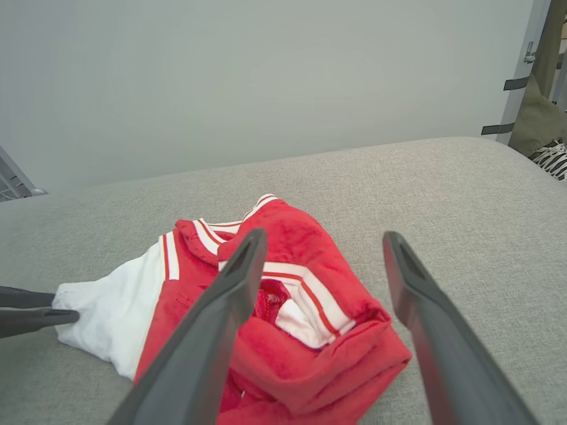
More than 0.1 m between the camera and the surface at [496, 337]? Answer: Yes.
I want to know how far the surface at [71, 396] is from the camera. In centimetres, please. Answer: Roughly 22.9 cm.
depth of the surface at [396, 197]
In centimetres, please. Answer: Roughly 33.7 cm.
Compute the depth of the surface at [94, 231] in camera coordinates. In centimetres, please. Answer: Roughly 38.5 cm.
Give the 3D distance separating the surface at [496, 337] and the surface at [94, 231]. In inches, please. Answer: Roughly 17.4 in.
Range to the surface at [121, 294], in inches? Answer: Roughly 11.2 in.
